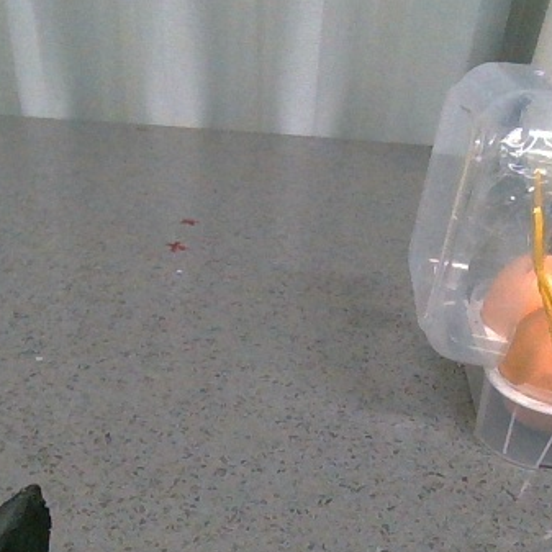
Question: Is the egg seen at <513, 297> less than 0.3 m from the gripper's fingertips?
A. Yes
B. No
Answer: A.

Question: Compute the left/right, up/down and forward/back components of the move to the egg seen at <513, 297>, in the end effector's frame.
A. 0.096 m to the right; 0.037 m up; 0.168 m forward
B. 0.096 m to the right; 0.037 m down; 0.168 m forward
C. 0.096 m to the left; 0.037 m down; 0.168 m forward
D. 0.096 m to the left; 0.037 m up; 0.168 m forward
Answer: B.

